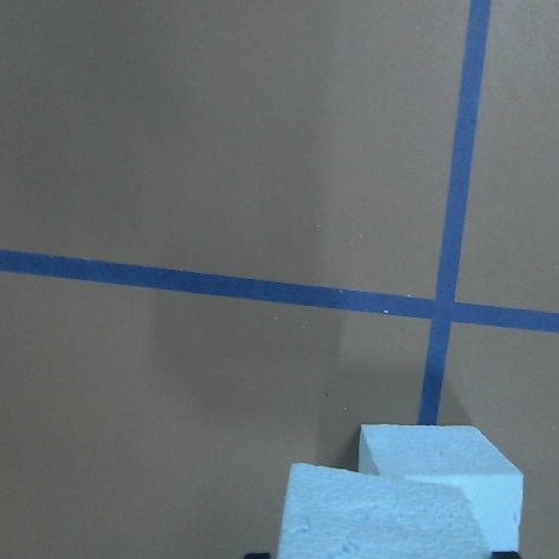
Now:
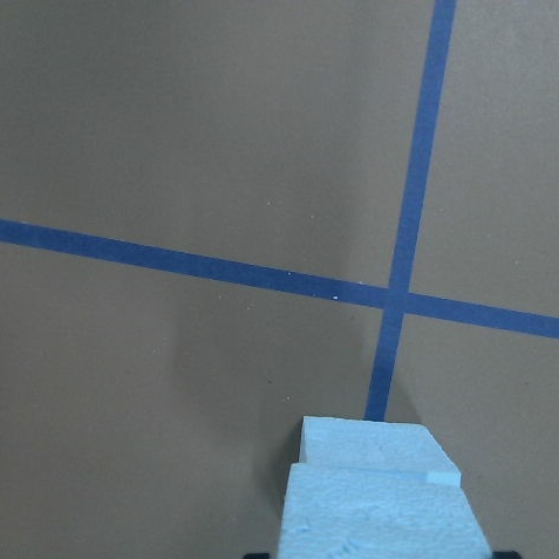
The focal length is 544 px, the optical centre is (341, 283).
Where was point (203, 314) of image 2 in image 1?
[261, 335]
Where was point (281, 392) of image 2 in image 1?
[339, 403]
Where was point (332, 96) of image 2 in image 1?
[373, 118]
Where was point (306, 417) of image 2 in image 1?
[363, 426]
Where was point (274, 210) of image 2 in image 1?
[323, 231]
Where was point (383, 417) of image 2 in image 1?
[436, 421]
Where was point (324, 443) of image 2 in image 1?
[388, 452]
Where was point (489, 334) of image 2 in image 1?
[533, 337]
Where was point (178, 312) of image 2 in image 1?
[237, 334]
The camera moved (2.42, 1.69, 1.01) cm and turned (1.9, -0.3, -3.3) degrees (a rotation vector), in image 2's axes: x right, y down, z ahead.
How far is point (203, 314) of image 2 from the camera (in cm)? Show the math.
Same point in image 1: (261, 335)
Lens distortion: small
Without the rotation = (261, 335) rotated by (-1.9, 0.3, 3.3) degrees = (260, 349)
Parallax in x = 260 - 203 = 57 px
Pixels from centre = 260 - 341 = -81 px
Depth = (focal length * move right - pixels from centre * move ahead) / parallax = (544 * 2.42 - (-81) * 1.01) / 57 = (1316.48 - (-81.81)) / 57 = 1398.29 / 57 = 24.5 cm
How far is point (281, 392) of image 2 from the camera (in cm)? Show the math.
Same point in image 1: (339, 403)
Lens distortion: small
Without the rotation = (339, 403) rotated by (-1.9, 0.3, 3.3) degrees = (334, 422)
Parallax in x = 334 - 281 = 53 px
Pixels from centre = 334 - 341 = -7 px
Depth = (focal length * move right - pixels from centre * move ahead) / parallax = (544 * 2.42 - (-7) * 1.01) / 53 = (1316.48 - (-7.07)) / 53 = 1323.55 / 53 = 25.0 cm
